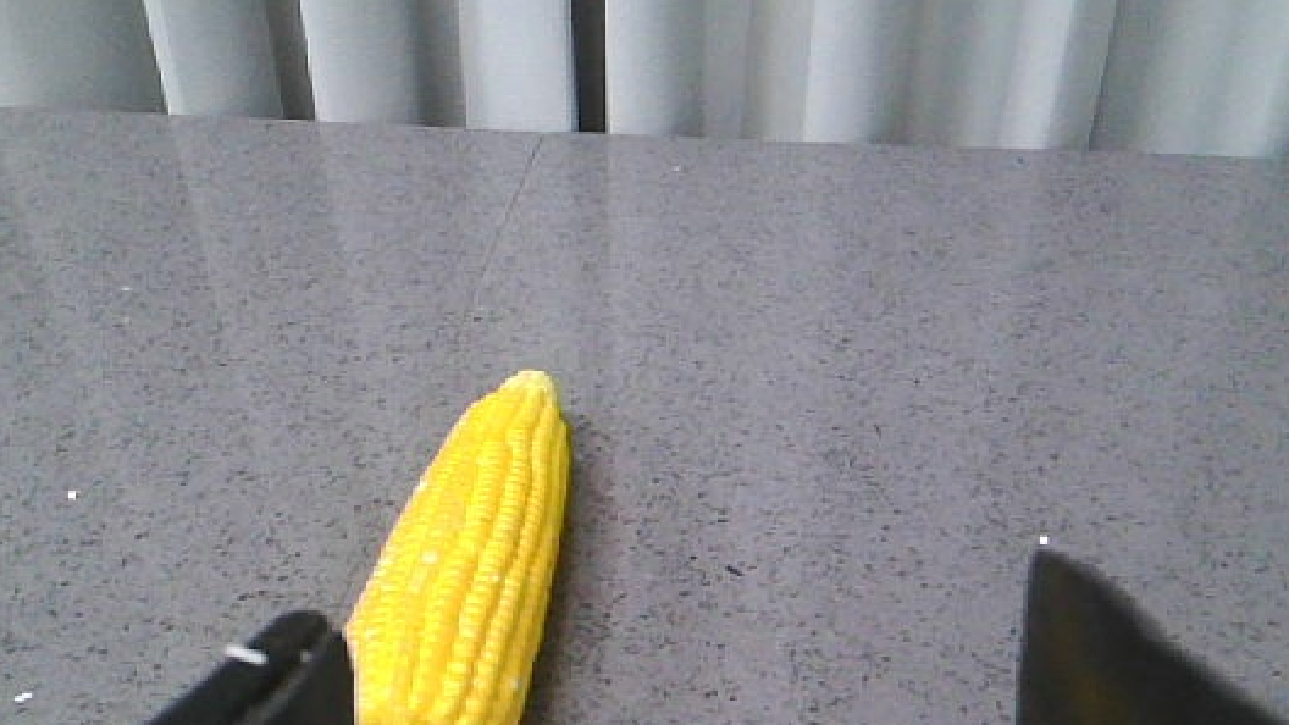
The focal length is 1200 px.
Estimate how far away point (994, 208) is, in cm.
62.8
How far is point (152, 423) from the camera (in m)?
0.460
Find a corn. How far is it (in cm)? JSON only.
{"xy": [447, 613], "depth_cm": 31.4}
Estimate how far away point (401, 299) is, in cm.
54.0
